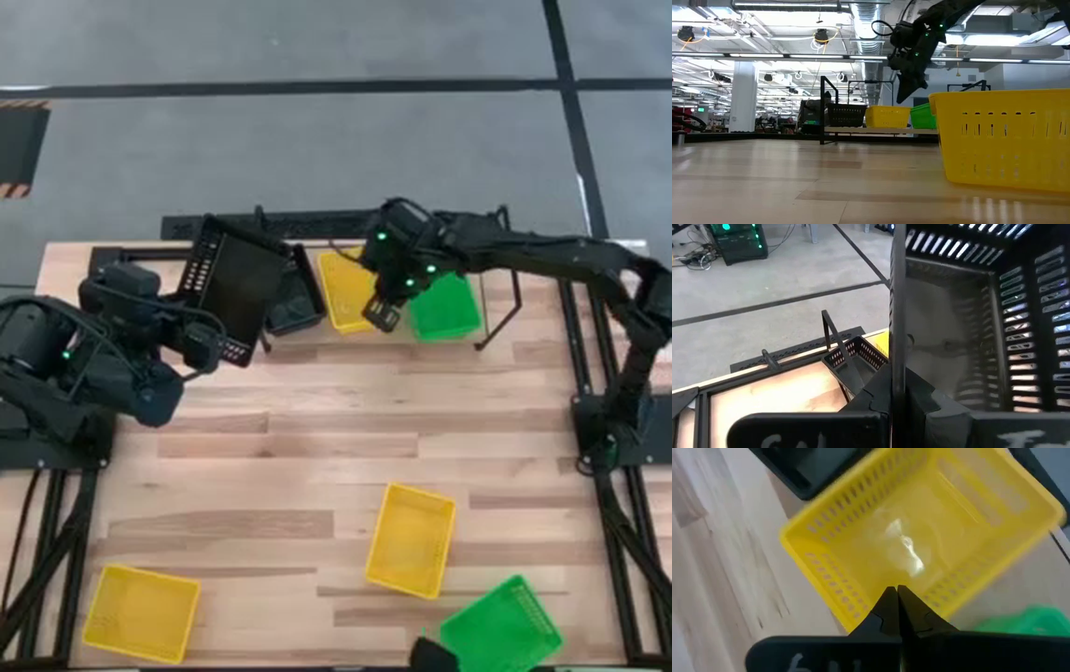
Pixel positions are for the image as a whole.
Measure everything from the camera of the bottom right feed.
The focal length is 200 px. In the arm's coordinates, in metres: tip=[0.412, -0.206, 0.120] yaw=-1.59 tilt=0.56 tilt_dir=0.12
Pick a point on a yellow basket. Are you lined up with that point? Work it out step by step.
Yellow basket: at (921, 547)
Going straight down, the gripper lands at: (892, 598)
Offset right in the picture ≈ 0.031 m
Offset up in the picture ≈ 0.052 m
Picture right, in the arm's axes = (cos(yaw), sin(yaw)) = (cos(-1.59), sin(-1.59)) = (-0.019, -1.000)
Picture up, in the arm's axes = (-sin(yaw), cos(yaw)) = (1.000, -0.019)
Move = offset right * picture right + offset up * picture up = 0.031 * (-0.019, -1.000) + 0.052 * (1.000, -0.019) = (0.051, -0.032) m
New position = tip + move = (0.412, -0.206) + (0.051, -0.032) = (0.463, -0.238) m
Distance to move = sqrt(0.051^2 + (-0.032)^2) = 0.060 m
Lined up (within 0.02 m)? 0.060 >= 0.02, so no
